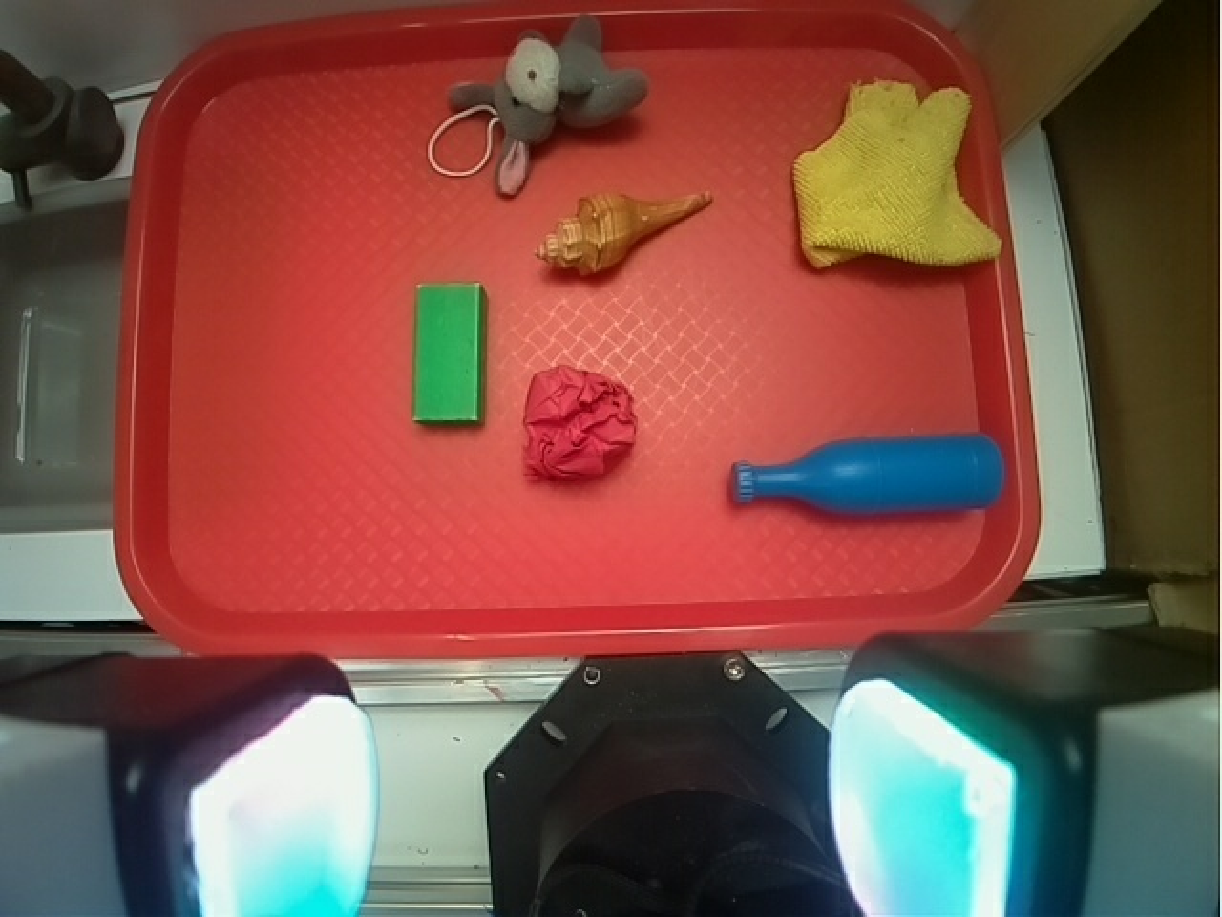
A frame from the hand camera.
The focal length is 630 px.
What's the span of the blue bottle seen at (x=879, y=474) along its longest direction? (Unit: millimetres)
~114 mm
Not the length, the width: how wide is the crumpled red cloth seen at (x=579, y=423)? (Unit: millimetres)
~49 mm
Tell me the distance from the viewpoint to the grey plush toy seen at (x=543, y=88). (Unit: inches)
~11.1 in
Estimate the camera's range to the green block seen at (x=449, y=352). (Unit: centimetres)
~28.4 cm
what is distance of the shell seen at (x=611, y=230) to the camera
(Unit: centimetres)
~28.2 cm
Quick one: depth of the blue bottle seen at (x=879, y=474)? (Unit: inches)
~10.3 in
